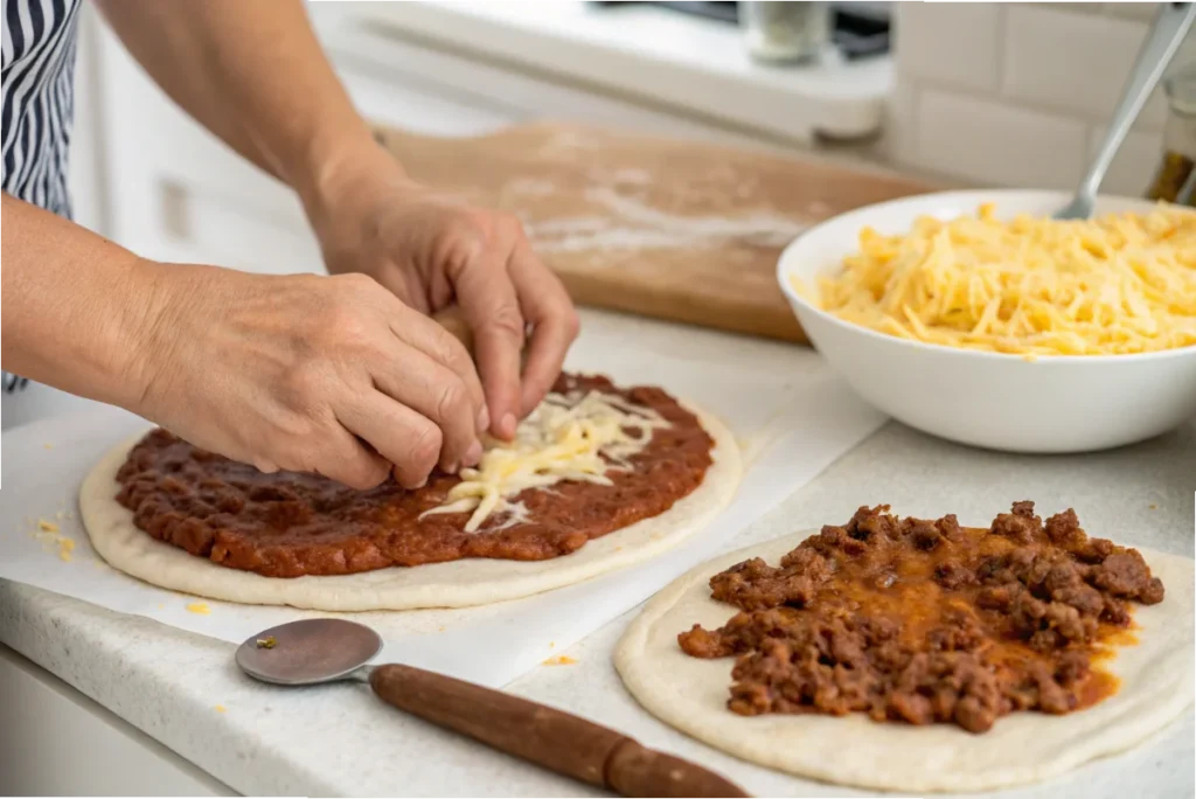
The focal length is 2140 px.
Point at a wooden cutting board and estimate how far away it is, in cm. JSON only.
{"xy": [649, 215], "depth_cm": 140.3}
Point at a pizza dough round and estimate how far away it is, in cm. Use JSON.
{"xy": [400, 578], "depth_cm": 96.7}
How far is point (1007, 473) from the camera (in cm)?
106.4
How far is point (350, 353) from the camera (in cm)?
95.5
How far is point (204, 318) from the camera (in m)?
0.949
